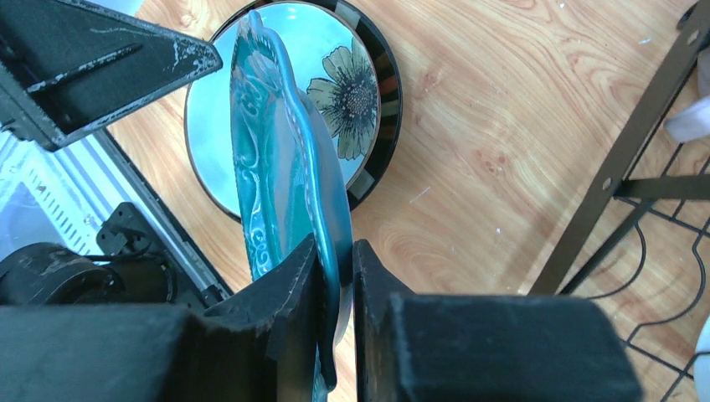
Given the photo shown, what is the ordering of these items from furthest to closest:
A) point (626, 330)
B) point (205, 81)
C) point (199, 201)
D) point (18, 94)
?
point (199, 201) > point (205, 81) > point (626, 330) > point (18, 94)

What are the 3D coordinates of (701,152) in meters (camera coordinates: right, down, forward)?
(0.248, -0.033, 0.252)

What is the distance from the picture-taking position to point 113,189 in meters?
0.43

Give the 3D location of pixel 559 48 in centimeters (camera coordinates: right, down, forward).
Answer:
(16.4, -11.8, 28.0)

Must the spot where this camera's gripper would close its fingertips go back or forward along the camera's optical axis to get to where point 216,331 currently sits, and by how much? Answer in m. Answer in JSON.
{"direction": "back", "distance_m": 0.107}

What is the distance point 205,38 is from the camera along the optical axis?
1.269 feet

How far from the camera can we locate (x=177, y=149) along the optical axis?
402 millimetres

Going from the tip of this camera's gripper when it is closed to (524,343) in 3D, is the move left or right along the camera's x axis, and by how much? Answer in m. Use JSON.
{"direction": "right", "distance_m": 0.021}

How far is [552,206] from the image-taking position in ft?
0.93

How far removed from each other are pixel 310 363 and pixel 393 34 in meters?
0.29

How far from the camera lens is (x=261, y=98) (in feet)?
0.69

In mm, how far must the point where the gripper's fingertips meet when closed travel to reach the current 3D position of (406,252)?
183

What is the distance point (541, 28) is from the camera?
284 mm

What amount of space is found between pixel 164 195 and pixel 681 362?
1.614 ft

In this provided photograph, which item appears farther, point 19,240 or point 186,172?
point 19,240

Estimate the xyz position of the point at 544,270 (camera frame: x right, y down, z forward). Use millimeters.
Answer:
(135, 51, 250)

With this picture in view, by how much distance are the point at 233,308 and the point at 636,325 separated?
0.31 meters

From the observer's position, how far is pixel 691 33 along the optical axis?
0.21 meters

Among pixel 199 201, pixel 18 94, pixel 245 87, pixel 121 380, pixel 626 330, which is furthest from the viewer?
pixel 199 201

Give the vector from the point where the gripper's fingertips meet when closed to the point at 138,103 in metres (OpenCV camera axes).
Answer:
(-0.095, -0.063, 0.020)

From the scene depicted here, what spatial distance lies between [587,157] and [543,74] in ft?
0.24

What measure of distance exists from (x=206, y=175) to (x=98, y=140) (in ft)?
0.67

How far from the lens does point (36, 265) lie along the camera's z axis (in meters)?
0.29

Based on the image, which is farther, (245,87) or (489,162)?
(489,162)

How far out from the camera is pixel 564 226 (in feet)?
0.92

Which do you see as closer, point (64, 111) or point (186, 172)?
point (64, 111)
